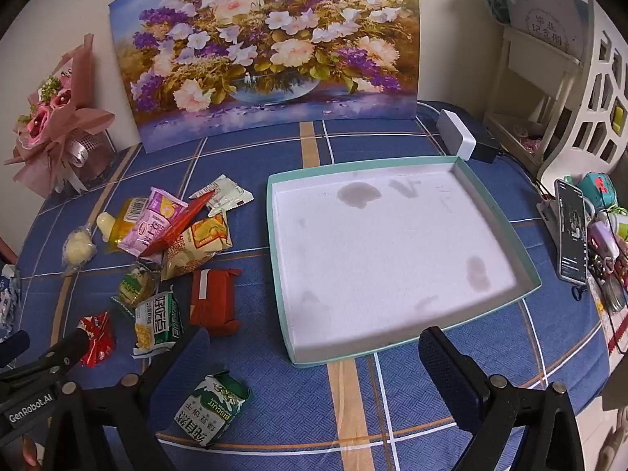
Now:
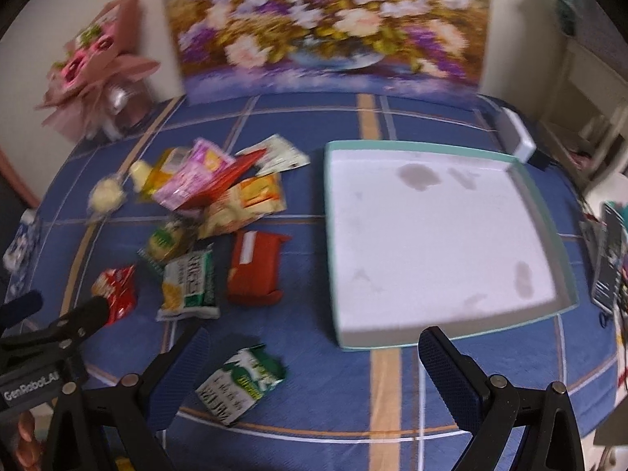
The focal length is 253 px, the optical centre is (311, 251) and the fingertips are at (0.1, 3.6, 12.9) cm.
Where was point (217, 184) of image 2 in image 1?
[172, 229]
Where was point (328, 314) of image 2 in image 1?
[280, 337]
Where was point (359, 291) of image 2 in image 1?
[309, 311]
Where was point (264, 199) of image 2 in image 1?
[213, 238]
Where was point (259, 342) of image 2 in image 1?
[223, 368]
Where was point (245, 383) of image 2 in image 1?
[214, 406]
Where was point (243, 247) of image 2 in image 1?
[199, 285]
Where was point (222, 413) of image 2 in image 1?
[199, 436]
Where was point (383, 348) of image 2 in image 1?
[337, 361]
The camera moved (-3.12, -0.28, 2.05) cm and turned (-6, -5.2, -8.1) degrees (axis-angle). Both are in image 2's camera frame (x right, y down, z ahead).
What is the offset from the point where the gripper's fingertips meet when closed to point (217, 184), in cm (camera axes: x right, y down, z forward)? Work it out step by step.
In image 1: (172, 229)
Lens distortion: too large to triangulate
Depth ~ 23.7 cm
Right of the camera ~ -9.5 cm
Down from the camera ~ -6.7 cm
From the fingertips = (right, down, depth) - fingertips = (-9.5, -6.7, 23.7) - (0.1, 3.6, 12.9) = (-9.6, -10.3, 10.8) cm
If I closed now, would that point be between the fingertips? no
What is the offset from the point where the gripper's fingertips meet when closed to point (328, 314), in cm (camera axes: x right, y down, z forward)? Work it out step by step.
In image 1: (280, 337)
Lens distortion: too large to triangulate
Depth ~ 22.3 cm
Right of the camera ~ 1.6 cm
Down from the camera ~ 5.7 cm
From the fingertips = (right, down, depth) - fingertips = (1.6, 5.7, 22.3) - (0.1, 3.6, 12.9) = (1.5, 2.1, 9.4) cm
If I closed now, would that point be between the fingertips? no
